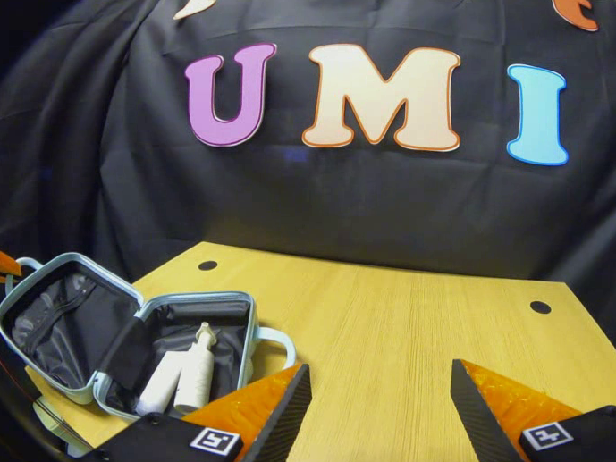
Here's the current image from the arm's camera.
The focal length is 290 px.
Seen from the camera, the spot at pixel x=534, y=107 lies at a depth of 46 cm.
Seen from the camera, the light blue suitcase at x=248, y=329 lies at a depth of 44 cm.
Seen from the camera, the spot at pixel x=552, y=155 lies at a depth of 47 cm.
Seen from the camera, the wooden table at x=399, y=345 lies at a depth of 46 cm.
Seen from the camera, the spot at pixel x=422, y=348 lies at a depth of 44 cm.
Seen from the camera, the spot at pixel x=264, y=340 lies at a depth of 49 cm.
